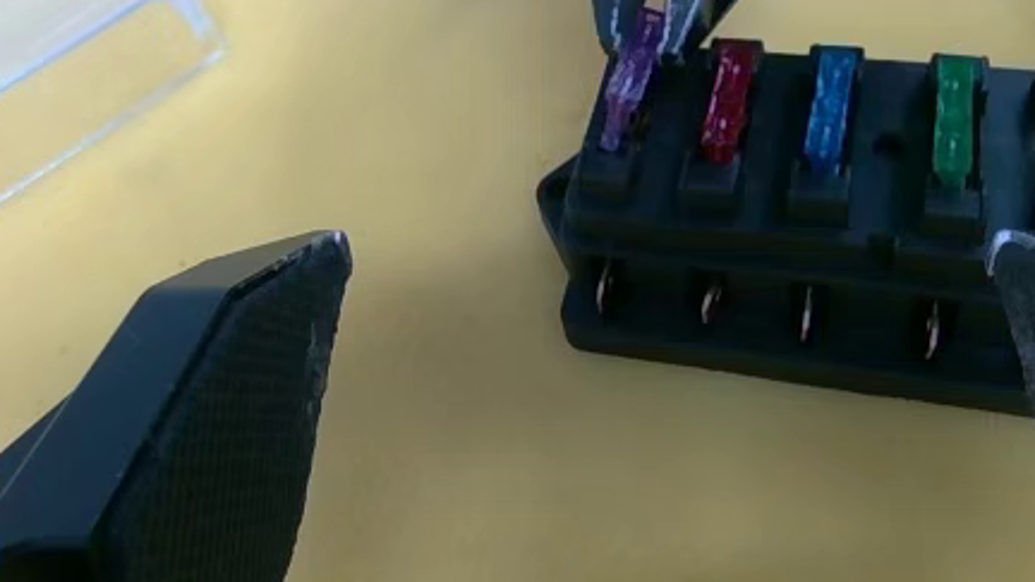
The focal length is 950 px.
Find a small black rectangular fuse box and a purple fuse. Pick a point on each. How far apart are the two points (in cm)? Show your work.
Small black rectangular fuse box: at (763, 259), depth ≈ 13.2 cm
Purple fuse: at (640, 56), depth ≈ 14.1 cm
Gap across the image ≈ 3.4 cm
Depth gap = 14.1 - 13.2 = 0.9 cm
Distance = √(gap across the image² + depth gap²) = √(3.4² + 0.9²) = 3.5 cm
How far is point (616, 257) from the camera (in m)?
0.139
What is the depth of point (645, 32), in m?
0.140
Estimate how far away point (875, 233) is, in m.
0.128
